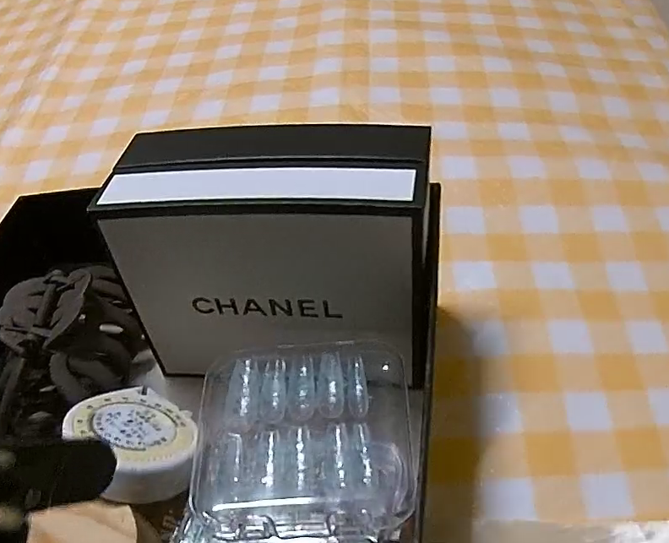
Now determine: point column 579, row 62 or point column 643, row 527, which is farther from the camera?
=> point column 579, row 62
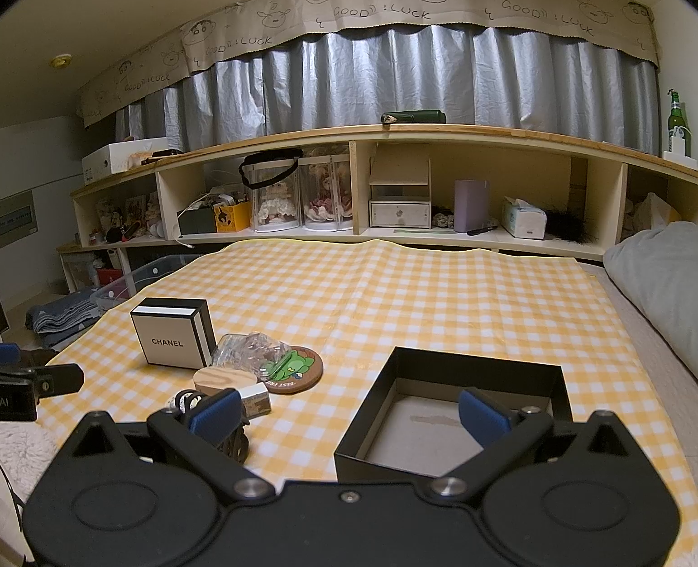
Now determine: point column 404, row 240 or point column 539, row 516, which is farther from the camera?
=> point column 404, row 240
